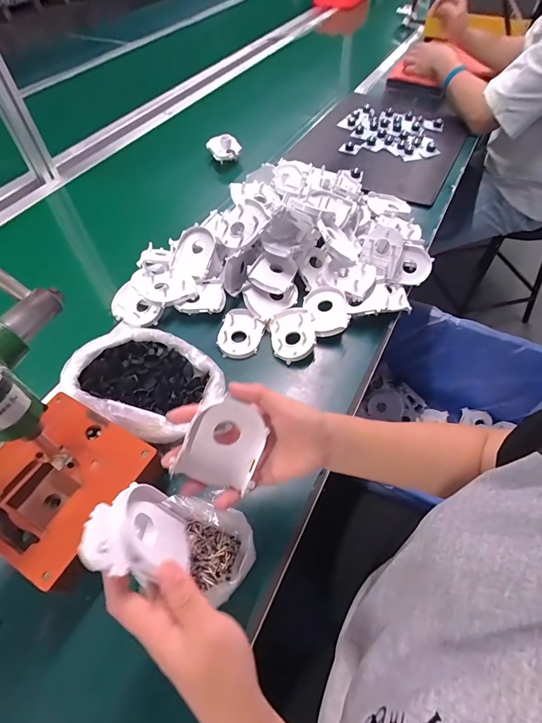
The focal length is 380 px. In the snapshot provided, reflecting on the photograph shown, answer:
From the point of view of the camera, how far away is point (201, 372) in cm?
52.0

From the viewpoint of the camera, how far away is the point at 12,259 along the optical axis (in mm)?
971

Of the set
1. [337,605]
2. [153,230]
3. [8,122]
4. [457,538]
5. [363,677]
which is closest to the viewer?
[457,538]

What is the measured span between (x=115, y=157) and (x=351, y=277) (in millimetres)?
667

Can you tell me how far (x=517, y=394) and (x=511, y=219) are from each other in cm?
52.1

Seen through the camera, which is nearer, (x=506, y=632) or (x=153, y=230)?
(x=506, y=632)

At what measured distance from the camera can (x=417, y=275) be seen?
0.61 meters

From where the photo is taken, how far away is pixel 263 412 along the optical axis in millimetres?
326

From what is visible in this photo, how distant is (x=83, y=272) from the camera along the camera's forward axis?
1.06 m

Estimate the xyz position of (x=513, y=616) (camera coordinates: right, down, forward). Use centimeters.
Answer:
(14.9, 15.6, 23.1)

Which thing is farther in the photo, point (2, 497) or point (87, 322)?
point (87, 322)

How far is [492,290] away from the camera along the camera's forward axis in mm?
1291

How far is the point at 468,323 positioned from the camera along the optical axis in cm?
76.0

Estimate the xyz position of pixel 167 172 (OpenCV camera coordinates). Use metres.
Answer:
(-0.248, -0.451, 0.899)

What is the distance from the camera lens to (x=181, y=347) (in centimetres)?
54.3

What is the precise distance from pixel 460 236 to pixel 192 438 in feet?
3.53

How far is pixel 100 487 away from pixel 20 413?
0.421 ft

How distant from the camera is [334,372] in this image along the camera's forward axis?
1.764 ft

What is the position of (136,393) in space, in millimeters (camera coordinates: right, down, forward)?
(-176, 41, 493)

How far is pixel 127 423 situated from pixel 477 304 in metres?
1.25

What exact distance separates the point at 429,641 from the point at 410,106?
108.0 centimetres

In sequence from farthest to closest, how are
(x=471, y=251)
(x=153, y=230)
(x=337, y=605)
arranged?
1. (x=471, y=251)
2. (x=153, y=230)
3. (x=337, y=605)

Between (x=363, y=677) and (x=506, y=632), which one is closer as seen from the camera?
(x=506, y=632)
